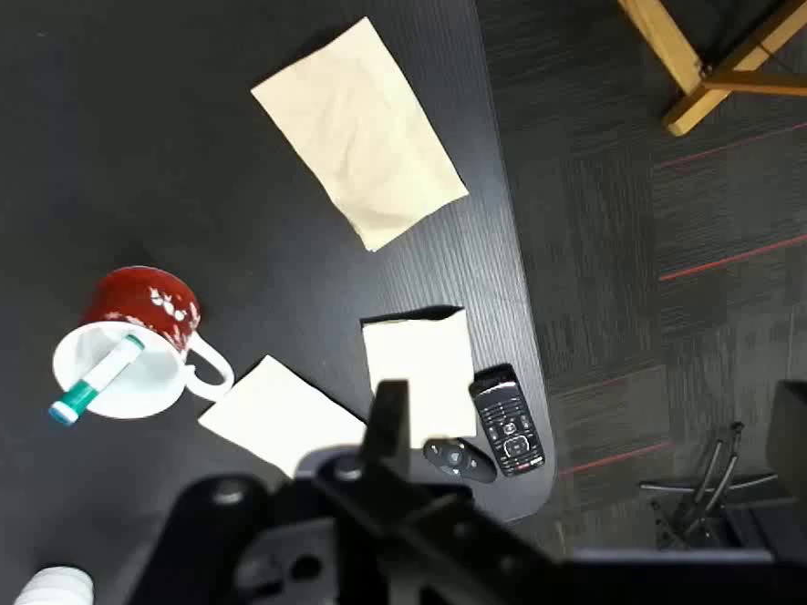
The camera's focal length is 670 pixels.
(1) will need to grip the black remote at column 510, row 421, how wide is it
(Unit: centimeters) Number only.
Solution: 5.8
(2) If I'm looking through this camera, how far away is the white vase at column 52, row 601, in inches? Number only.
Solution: 27.8
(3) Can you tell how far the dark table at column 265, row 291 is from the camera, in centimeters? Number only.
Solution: 61.9
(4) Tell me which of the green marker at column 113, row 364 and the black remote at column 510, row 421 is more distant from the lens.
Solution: black remote
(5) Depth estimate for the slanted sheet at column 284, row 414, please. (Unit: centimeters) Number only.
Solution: 69.8
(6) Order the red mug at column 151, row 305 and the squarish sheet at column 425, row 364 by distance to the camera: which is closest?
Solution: red mug
